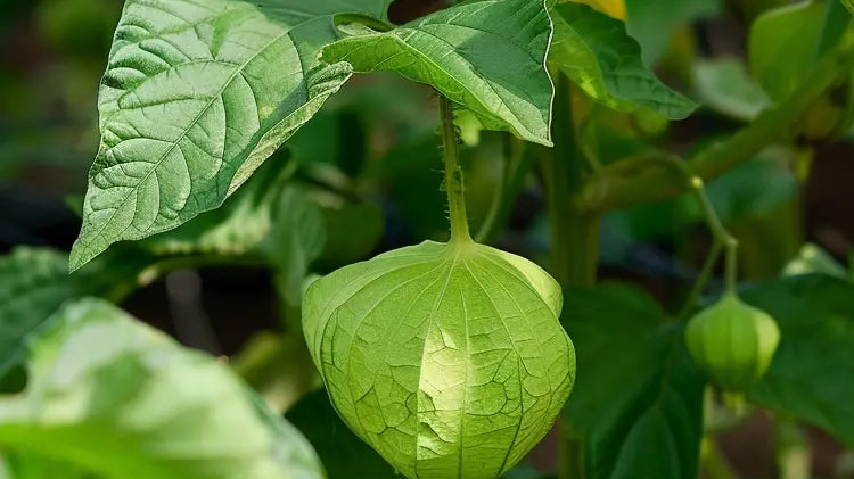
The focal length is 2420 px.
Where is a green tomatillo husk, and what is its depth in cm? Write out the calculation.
Position in the image: (443, 362)
Edges: (347, 266), (530, 448)
Span in the image = sqrt((530 - 347)^2 + (448 - 266)^2) = 258 px
True span ≈ 4.3 cm
Depth = focal length * true span / span in the image = 2420 * 4.3 / 258 = 40.3 cm
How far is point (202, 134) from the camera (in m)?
0.388
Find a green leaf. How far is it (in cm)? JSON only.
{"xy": [210, 90], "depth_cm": 39.4}
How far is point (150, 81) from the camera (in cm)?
39.2
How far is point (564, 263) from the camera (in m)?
0.506
